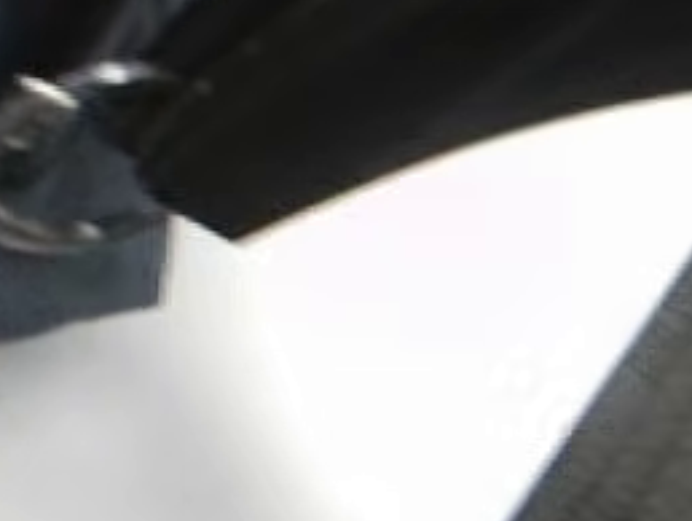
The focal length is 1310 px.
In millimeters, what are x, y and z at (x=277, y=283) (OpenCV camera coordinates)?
(-14, 5, 270)

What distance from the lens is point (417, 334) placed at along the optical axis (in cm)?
27.0

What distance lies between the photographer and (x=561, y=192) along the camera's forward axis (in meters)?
0.285

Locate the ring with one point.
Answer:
[25, 167]

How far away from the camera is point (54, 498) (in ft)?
0.835

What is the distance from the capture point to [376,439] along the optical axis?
264 mm

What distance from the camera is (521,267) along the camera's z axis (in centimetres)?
27.8

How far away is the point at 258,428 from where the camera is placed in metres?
0.263

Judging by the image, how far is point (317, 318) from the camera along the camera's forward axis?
10.60 inches

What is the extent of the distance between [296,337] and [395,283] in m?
0.023

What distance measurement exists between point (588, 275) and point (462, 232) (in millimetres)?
30

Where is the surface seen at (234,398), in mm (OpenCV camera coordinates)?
(-22, 27, 264)

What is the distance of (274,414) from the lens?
0.867ft

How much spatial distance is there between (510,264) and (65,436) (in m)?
0.096
